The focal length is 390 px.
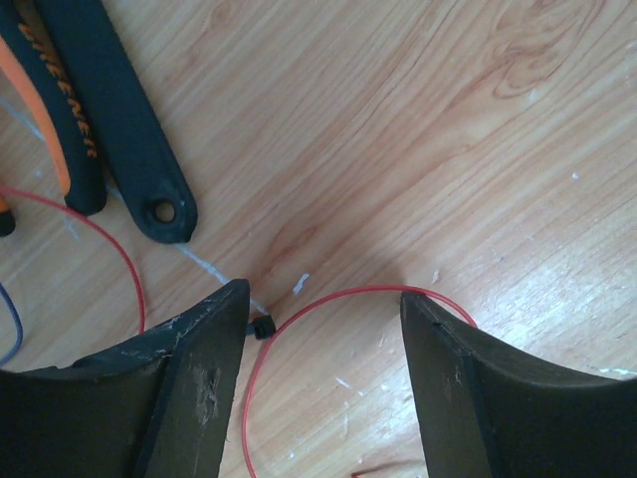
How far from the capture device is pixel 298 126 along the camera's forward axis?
141 millimetres

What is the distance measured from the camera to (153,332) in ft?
0.31

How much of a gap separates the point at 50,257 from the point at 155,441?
0.12 m

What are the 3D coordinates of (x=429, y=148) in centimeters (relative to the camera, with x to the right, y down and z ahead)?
(3.8, -3.4, 14.0)

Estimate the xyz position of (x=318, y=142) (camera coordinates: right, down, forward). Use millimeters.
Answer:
(-2, -36, 142)

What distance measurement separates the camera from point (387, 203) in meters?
0.14

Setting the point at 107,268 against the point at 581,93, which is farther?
the point at 107,268

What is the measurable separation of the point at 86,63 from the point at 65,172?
38 mm

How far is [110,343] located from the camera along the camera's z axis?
16.4cm

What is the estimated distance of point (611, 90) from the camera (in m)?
0.13

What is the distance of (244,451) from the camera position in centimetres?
17.3

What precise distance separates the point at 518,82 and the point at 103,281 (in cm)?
17.5

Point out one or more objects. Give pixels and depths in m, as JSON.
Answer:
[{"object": "orange-handled pliers", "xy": [56, 110], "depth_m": 0.128}, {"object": "small black nub", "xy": [262, 327], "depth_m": 0.149}, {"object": "wrench handle", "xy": [134, 129], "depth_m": 0.136}]

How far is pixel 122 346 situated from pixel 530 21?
0.513ft

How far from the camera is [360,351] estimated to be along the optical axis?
159mm

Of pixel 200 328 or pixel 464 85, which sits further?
pixel 464 85

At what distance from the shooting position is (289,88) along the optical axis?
138 mm

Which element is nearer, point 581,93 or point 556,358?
point 581,93
